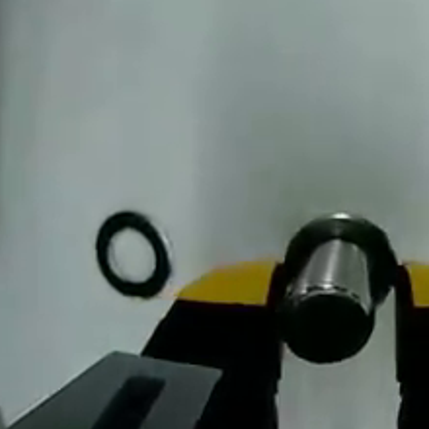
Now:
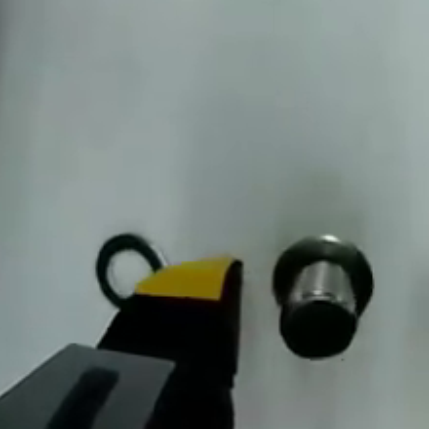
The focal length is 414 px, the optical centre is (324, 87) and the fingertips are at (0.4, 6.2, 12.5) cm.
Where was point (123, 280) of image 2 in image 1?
[125, 261]
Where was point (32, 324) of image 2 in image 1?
[40, 309]
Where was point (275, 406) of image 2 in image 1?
[297, 397]
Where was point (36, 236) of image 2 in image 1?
[38, 217]
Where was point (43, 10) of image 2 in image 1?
out of view
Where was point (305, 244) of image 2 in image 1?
[316, 224]
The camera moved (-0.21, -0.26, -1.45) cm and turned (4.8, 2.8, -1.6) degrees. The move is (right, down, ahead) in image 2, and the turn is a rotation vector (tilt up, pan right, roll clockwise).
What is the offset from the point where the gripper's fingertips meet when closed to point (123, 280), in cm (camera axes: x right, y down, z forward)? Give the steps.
Match in image 1: (125, 261)
Lens distortion: too large to triangulate
Depth ≈ 14.8 cm
Right of the camera ≈ -8.6 cm
Down from the camera ≈ 8.3 cm
Offset = (right, down, depth) - fingertips = (-8.6, 8.3, 14.8) - (0.4, 6.2, 12.5) = (-9.0, 2.1, 2.3) cm
If I closed now, would that point be between the fingertips? no
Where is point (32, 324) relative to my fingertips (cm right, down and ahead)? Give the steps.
Match in image 1: (40, 309)
Lens distortion: too large to triangulate
Depth ≈ 14.0 cm
Right of the camera ≈ -14.3 cm
Down from the camera ≈ 11.7 cm
Offset = (right, down, depth) - fingertips = (-14.3, 11.7, 14.0) - (0.4, 6.2, 12.5) = (-14.7, 5.5, 1.5) cm
If I closed now, would that point be between the fingertips? no
